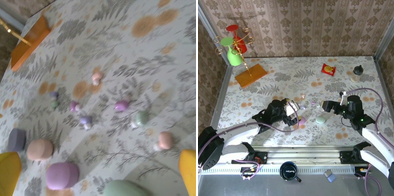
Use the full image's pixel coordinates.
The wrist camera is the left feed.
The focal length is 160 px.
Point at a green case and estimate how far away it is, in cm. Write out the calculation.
Location: (123, 188)
Opposite edges: (104, 188), (143, 188)
Apparent size = 143 - 104 = 39 px
True size: about 4.8 cm
Depth = focal length * true size / apparent size = 160 * 4.8 / 39 = 19.7 cm
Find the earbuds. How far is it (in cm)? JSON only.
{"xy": [121, 106], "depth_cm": 24.5}
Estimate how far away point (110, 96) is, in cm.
28.2
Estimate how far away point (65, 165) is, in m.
0.26
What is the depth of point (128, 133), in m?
0.24
